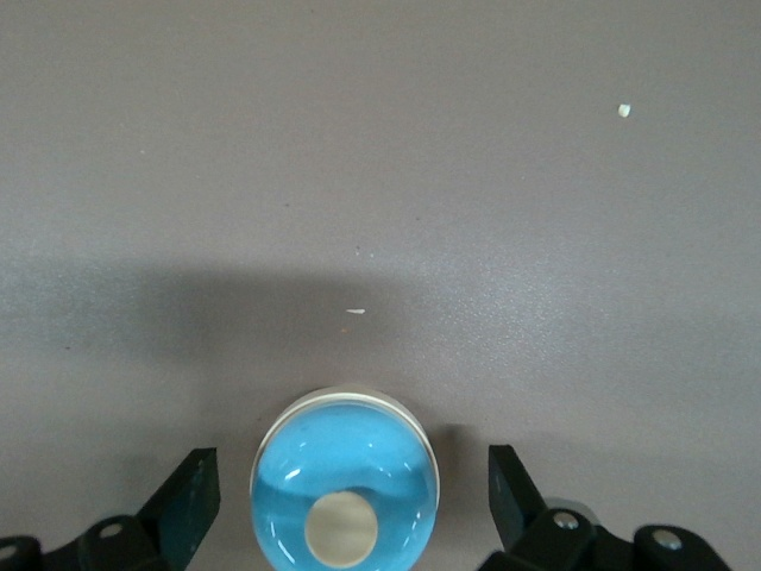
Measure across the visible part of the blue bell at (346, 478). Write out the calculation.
Physical size ≈ 5.9 cm
Endpoints: (251, 478), (438, 478)
Size in pixels = 438 − 251 = 187 px
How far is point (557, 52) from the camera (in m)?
0.174
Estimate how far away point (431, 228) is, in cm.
17.0
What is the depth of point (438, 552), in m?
0.164
